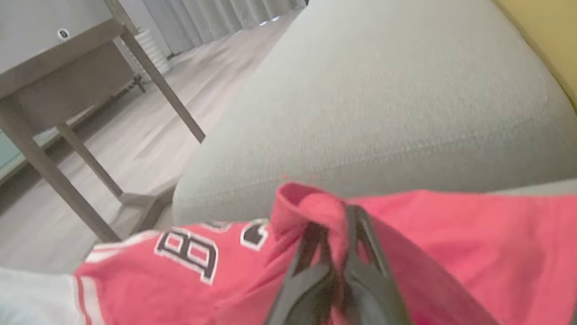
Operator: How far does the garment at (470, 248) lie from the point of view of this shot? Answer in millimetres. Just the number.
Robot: 194
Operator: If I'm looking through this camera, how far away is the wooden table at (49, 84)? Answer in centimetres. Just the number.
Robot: 95.3
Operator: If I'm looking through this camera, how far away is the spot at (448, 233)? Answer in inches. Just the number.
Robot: 8.1
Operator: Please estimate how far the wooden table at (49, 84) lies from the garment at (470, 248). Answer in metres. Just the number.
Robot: 1.034
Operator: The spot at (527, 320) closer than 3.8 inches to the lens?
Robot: No.
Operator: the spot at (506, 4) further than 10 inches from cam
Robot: Yes.
